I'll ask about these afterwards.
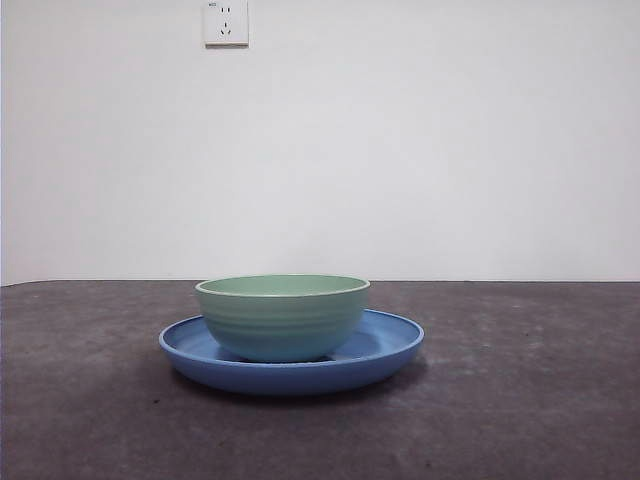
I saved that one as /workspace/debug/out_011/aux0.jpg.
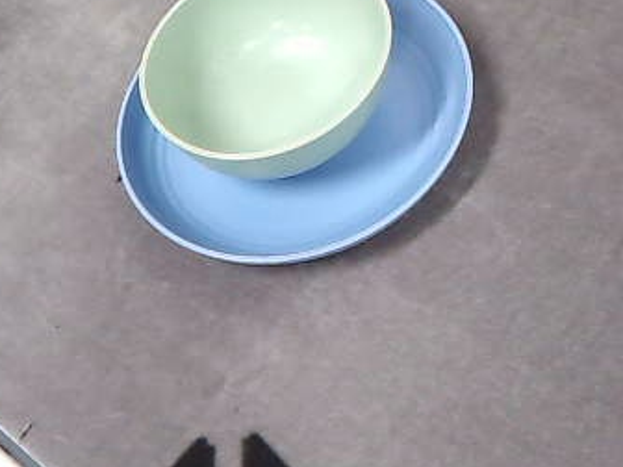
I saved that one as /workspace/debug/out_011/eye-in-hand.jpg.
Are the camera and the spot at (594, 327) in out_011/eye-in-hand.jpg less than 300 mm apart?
no
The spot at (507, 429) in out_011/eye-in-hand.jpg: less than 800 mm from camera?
yes
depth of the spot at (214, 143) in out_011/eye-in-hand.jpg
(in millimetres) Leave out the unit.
467
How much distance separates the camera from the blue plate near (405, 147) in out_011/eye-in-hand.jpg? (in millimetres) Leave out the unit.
453
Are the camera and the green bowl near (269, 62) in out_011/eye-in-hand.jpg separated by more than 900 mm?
no
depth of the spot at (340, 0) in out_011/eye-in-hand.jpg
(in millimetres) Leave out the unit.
464
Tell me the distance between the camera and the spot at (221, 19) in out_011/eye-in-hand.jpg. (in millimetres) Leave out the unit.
483
